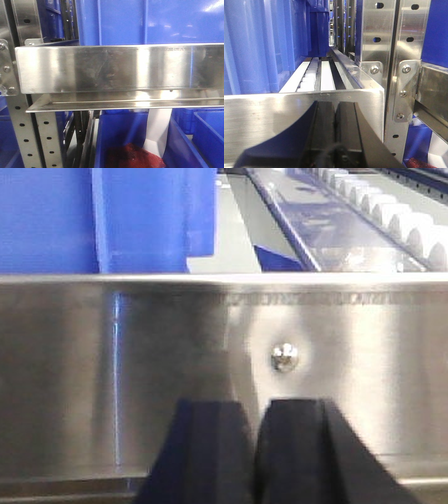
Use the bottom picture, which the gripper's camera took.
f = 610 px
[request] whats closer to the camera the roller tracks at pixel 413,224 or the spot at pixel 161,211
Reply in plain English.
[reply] Of the roller tracks at pixel 413,224 and the spot at pixel 161,211, the one in front from the camera's view is the spot at pixel 161,211.
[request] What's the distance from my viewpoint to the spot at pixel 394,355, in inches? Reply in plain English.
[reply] In camera coordinates, the spot at pixel 394,355 has a depth of 8.0 in.
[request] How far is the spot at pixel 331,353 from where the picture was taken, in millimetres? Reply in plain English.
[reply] Seen from the camera, the spot at pixel 331,353 lies at a depth of 207 mm.
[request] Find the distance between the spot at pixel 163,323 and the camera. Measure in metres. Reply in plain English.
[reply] The z-distance from the camera to the spot at pixel 163,323 is 0.203 m.
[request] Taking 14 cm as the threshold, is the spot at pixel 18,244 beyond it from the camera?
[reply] Yes.
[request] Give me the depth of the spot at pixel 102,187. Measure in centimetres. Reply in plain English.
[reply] The z-distance from the camera to the spot at pixel 102,187 is 21.1 cm.
